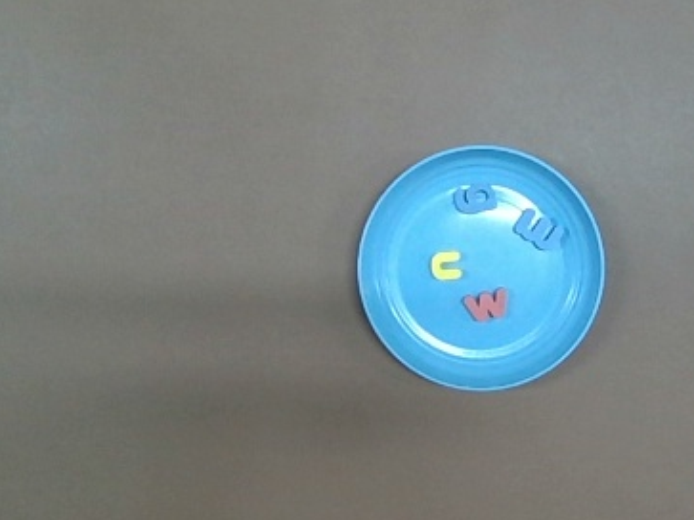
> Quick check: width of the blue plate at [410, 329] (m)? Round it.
about 0.20 m
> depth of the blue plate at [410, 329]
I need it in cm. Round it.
about 61 cm
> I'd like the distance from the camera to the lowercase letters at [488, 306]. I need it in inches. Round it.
about 24 in
